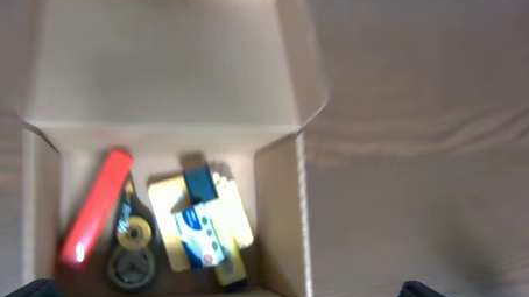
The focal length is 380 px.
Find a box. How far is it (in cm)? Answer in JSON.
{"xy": [174, 73], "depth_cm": 28.1}
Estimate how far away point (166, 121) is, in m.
0.265
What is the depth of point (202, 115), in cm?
27.3
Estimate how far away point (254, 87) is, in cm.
29.3
